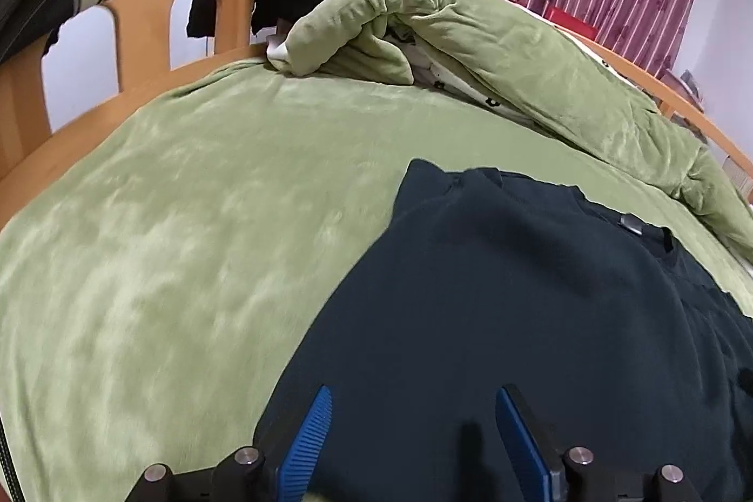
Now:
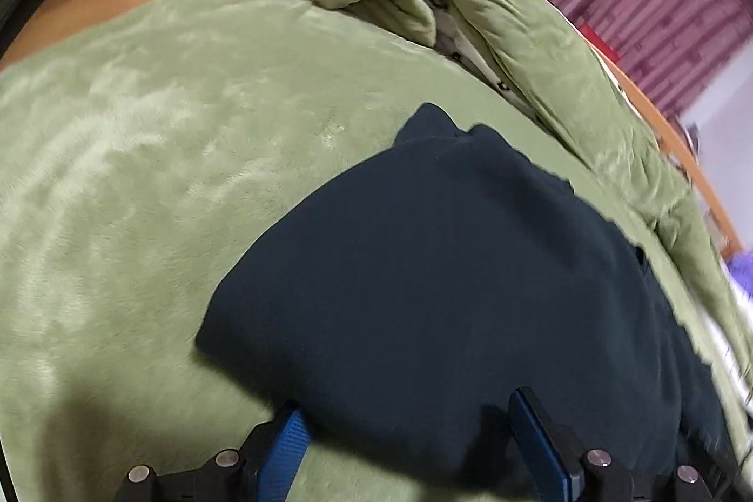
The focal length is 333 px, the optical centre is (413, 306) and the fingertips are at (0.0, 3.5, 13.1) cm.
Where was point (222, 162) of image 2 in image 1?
[237, 286]
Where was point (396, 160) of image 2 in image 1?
[396, 240]
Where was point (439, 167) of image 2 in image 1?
[438, 236]
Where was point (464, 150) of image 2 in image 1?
[457, 208]
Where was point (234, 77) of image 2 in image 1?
[226, 188]
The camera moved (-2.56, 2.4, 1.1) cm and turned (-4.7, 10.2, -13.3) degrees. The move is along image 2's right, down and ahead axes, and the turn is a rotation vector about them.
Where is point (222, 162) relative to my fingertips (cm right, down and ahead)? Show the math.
Same point in image 1: (237, 286)
Lens distortion: too large to triangulate
Estimated depth ≈ 14.0 cm
Right of the camera ≈ -9.9 cm
Down from the camera ≈ -7.4 cm
From the fingertips = (right, down, depth) − fingertips = (-9.9, -7.4, 14.0) − (0.0, 3.5, 13.1) = (-9.9, -10.9, 0.9) cm
Between the fingers? no
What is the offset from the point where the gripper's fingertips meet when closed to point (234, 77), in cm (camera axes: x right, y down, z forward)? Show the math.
Same point in image 1: (226, 188)
Lens distortion: too large to triangulate
Estimated depth ≈ 18.3 cm
Right of the camera ≈ -13.9 cm
Down from the camera ≈ -17.7 cm
From the fingertips = (right, down, depth) − fingertips = (-13.9, -17.7, 18.3) − (0.0, 3.5, 13.1) = (-13.9, -21.2, 5.2) cm
Between the fingers? no
